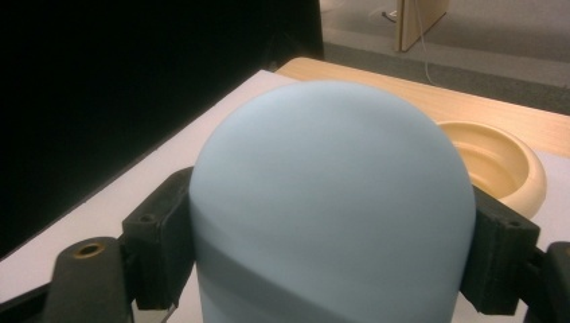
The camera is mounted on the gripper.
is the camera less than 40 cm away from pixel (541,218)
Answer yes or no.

Yes.

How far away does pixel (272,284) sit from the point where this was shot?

7.1 cm.

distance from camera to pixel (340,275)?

6.8 cm.

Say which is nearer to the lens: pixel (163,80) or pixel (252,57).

Pixel (163,80).

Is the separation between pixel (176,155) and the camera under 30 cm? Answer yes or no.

No.

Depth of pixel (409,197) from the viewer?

6.7 cm.

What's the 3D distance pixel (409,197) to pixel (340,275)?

2.4 cm.

